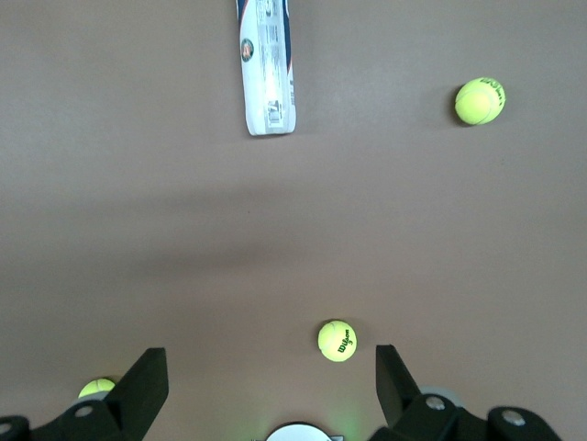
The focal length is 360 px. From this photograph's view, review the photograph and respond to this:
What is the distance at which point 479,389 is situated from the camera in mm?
691

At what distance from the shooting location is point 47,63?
0.556 meters

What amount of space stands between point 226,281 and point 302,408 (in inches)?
12.04

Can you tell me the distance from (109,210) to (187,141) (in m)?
0.186

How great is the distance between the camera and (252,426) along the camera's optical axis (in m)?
0.718

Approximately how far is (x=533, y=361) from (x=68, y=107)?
37.35 inches

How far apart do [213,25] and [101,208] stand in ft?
1.166

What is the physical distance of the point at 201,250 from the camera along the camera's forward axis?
628 millimetres

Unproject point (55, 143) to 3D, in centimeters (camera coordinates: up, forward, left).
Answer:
(13.0, 58.6, 40.0)

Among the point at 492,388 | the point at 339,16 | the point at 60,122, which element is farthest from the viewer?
the point at 492,388

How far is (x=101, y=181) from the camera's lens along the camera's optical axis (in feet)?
1.969

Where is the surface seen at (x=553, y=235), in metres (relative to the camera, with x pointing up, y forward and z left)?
(-0.024, 0.614, -0.451)

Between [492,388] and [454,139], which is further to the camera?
[492,388]

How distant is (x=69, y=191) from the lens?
60.5 centimetres

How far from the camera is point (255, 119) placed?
512 mm

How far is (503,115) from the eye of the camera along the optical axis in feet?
1.864

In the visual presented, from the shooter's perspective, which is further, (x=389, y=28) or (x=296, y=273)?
(x=296, y=273)
